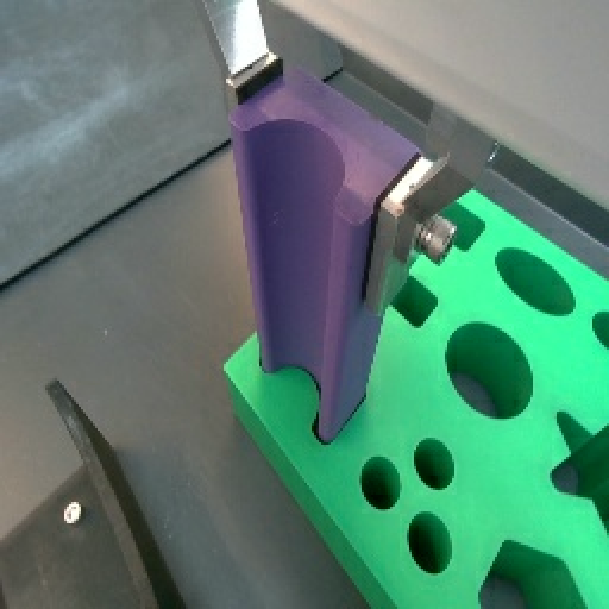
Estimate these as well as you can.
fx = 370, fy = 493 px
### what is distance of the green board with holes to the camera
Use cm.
19.4 cm

